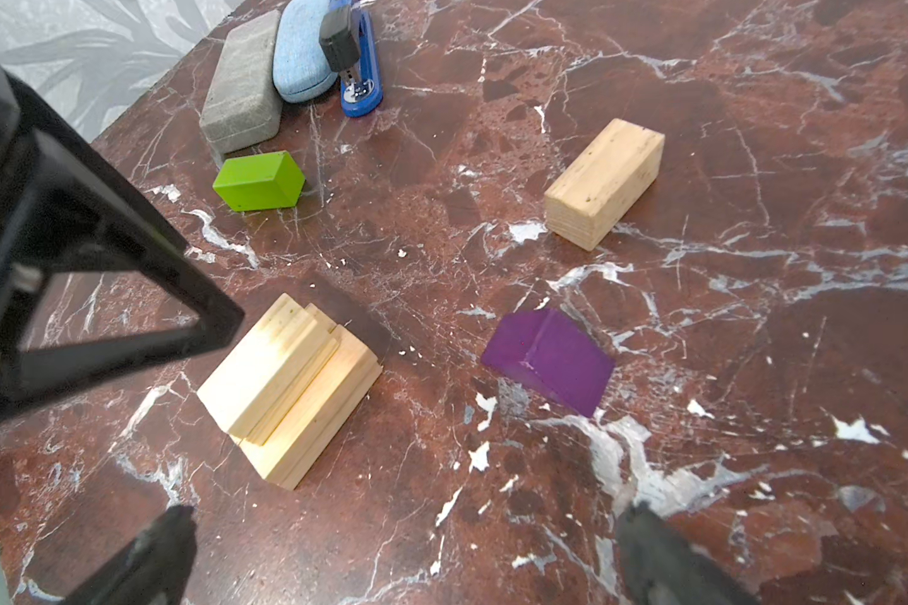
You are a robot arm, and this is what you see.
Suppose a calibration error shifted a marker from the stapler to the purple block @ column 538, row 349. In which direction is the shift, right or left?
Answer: right
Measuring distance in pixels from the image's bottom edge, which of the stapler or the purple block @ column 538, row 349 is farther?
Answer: the stapler
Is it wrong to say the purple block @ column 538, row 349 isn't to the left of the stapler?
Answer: no
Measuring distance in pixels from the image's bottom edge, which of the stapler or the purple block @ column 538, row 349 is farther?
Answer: the stapler
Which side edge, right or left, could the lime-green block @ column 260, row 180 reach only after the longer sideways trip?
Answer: right
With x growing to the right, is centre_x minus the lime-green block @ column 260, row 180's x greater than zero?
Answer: yes
